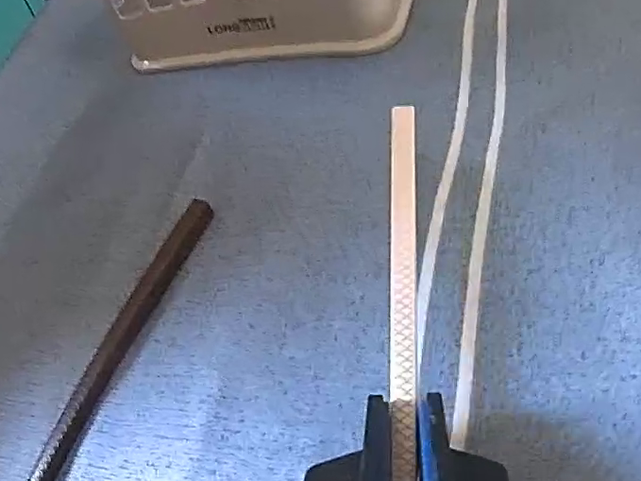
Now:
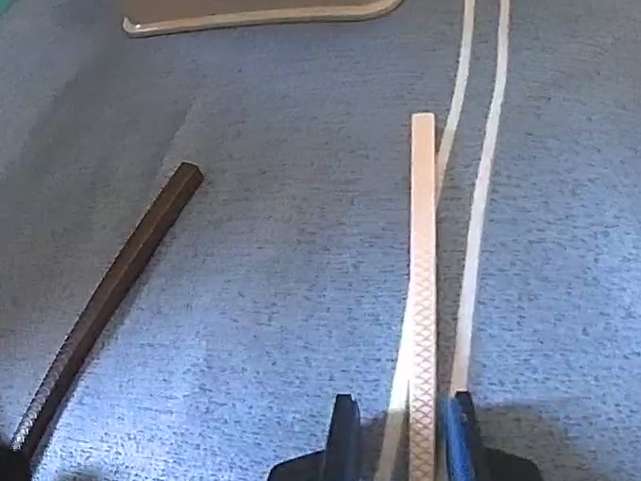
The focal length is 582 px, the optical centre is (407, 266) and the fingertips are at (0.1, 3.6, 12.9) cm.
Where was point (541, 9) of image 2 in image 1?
[536, 40]
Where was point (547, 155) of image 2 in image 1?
[543, 184]
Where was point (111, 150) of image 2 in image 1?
[122, 185]
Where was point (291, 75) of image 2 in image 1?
[295, 109]
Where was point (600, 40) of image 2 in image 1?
[595, 69]
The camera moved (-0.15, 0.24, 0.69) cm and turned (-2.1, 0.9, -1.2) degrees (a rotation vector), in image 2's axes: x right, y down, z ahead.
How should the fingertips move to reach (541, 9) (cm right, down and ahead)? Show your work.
Same point in image 1: (536, 40)
Lens distortion: too large to triangulate
Depth by eye ≈ 19.7 cm
Right of the camera ≈ 5.0 cm
Down from the camera ≈ -9.5 cm
From the fingertips = (right, down, depth) − fingertips = (5.0, -9.5, 19.7) − (0.1, 3.6, 12.9) = (4.9, -13.1, 6.8) cm
Between the fingers? no
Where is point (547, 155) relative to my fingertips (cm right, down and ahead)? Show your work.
Same point in image 1: (543, 184)
Lens distortion: too large to triangulate
Depth by eye ≈ 16.5 cm
Right of the camera ≈ 4.1 cm
Down from the camera ≈ -3.3 cm
From the fingertips = (right, down, depth) − fingertips = (4.1, -3.3, 16.5) − (0.1, 3.6, 12.9) = (4.0, -6.9, 3.6) cm
Between the fingers? no
